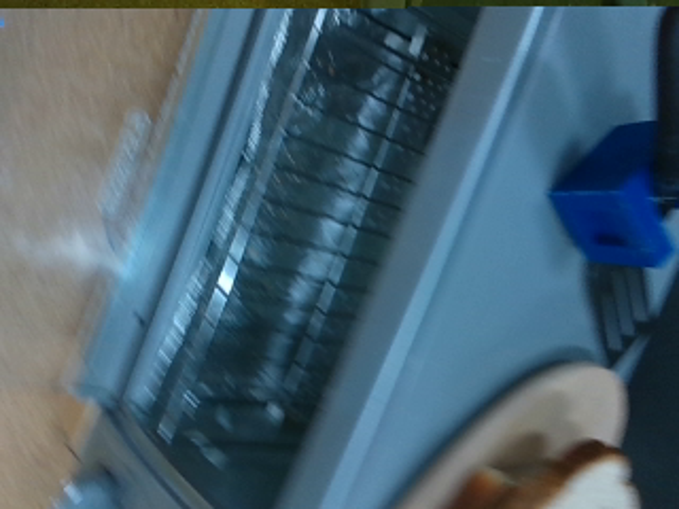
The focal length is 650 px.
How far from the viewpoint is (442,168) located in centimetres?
26.5

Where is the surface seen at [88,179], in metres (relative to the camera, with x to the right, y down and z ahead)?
(-0.165, -0.046, 0.412)

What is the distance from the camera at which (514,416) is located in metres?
0.296

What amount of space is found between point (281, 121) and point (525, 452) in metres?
0.232

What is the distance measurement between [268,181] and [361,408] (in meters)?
0.183

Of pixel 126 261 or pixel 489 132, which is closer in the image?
pixel 489 132

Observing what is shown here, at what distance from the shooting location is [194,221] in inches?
14.85

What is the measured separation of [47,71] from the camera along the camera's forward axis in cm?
38.1

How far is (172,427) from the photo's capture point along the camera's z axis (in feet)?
1.217

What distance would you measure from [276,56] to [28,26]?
14.0cm

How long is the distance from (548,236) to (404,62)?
0.634ft

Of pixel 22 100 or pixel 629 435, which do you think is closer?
pixel 22 100

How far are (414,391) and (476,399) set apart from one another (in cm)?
4.0

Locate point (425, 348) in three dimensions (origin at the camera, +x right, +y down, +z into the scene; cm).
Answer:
(3.2, 4.1, 27.5)

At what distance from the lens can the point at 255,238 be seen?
415mm

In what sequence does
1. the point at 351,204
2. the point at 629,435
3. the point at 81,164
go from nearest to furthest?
the point at 81,164 < the point at 351,204 < the point at 629,435

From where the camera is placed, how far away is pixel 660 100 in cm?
22.6

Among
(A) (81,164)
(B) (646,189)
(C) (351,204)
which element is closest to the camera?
(B) (646,189)

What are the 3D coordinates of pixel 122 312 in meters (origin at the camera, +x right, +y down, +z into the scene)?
(-0.134, 0.036, 0.385)

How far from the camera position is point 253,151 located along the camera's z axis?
388 mm

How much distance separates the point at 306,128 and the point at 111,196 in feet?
0.442

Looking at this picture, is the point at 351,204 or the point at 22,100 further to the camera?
the point at 351,204

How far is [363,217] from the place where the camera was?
1.494ft
